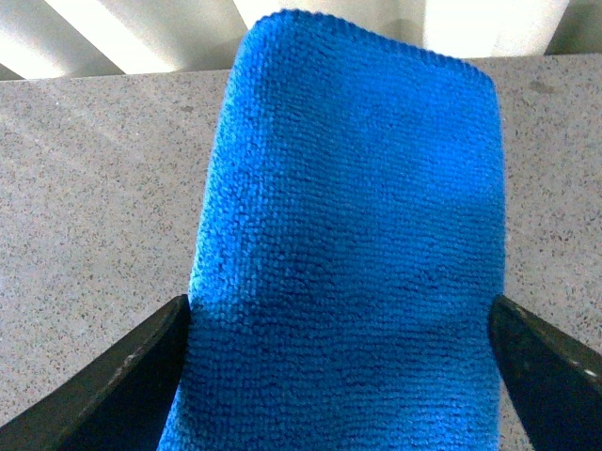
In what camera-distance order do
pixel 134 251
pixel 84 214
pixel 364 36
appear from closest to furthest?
1. pixel 364 36
2. pixel 134 251
3. pixel 84 214

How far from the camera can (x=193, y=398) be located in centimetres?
8.6

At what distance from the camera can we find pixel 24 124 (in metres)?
0.403

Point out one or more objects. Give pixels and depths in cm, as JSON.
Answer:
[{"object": "blue towel", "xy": [349, 188], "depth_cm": 10.5}]

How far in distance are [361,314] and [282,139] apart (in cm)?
5.0

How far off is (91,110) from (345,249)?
38.1 centimetres

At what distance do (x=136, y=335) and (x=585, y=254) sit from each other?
25.7 centimetres

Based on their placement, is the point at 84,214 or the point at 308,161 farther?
the point at 84,214

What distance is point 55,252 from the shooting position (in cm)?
33.6

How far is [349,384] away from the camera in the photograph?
3.70 inches

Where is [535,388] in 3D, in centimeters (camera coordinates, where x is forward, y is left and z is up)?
(8.2, -5.2, -3.5)

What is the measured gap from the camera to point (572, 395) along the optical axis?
0.238 ft

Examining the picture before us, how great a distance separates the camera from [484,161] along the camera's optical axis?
0.401 ft

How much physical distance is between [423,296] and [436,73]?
0.074m

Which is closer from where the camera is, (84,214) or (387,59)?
(387,59)

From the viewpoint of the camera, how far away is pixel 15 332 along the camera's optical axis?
12.62 inches

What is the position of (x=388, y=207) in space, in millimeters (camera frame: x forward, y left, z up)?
(109, -25, 7)

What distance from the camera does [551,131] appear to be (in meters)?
0.256
